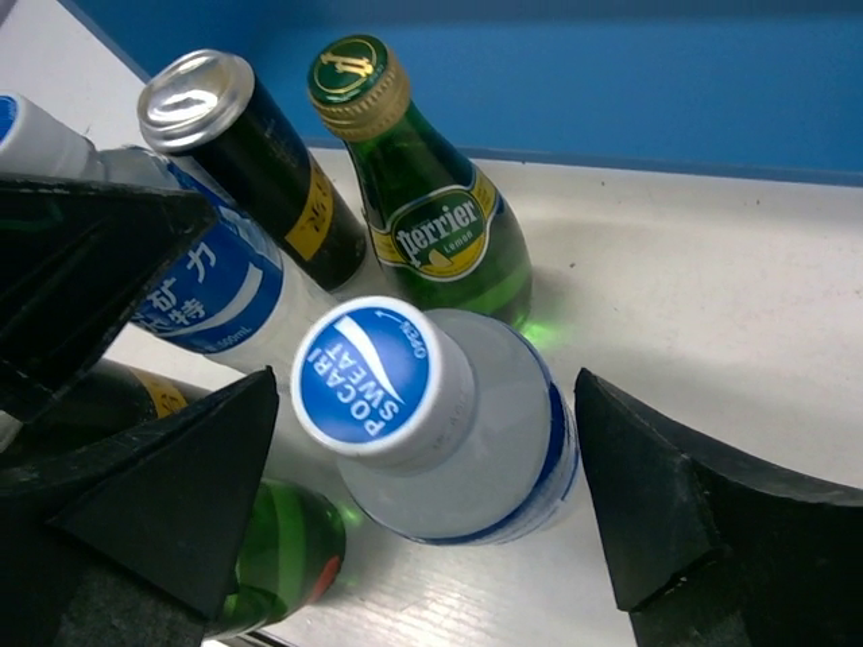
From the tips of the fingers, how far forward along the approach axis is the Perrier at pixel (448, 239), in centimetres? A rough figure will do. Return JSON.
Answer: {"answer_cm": 7}
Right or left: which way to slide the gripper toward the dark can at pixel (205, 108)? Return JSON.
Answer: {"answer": "left"}
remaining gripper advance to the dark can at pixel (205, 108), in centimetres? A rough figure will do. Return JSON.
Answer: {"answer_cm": 13}
